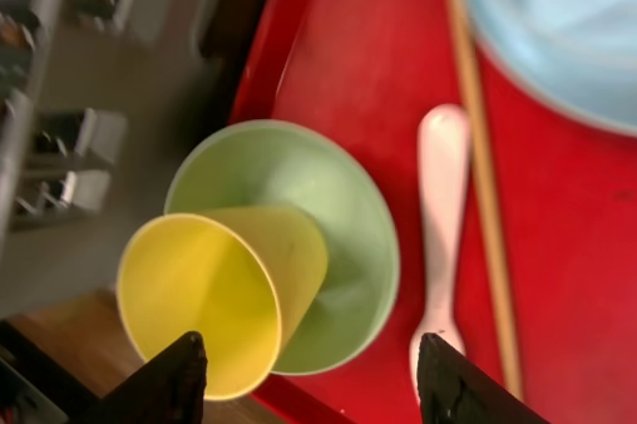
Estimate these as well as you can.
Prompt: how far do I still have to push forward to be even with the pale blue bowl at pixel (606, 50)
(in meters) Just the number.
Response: 0.101

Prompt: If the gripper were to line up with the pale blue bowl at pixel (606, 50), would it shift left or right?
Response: right

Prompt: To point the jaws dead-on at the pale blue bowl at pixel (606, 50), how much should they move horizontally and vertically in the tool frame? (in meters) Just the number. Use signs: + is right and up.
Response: 0.118, 0.059

